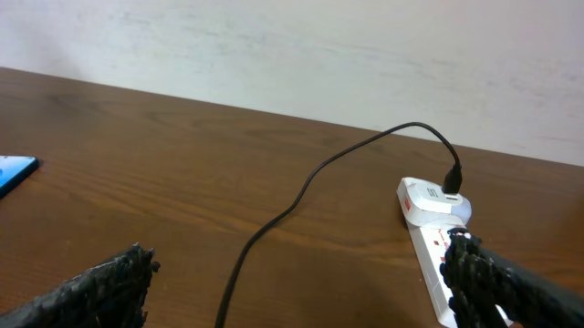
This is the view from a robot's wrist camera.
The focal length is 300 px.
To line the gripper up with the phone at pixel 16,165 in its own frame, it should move 33.8 cm to the left and 8.2 cm down.
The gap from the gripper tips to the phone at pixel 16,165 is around 43.0 cm.
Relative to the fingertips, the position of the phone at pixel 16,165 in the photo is higher.
